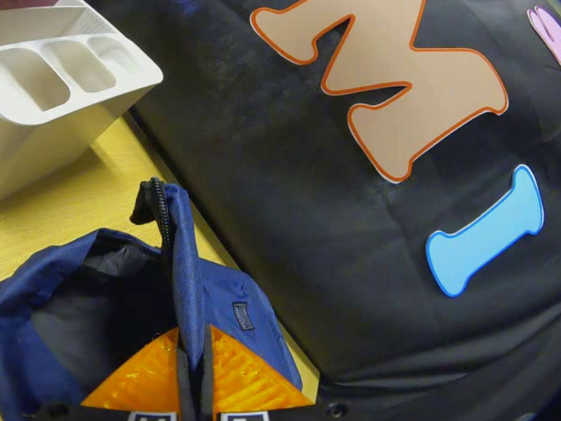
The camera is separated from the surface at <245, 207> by 533 mm.
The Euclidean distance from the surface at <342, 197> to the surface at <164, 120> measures 363 mm.
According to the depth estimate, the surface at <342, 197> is 489 mm from the camera.
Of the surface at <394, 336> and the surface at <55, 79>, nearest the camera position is the surface at <55, 79>.
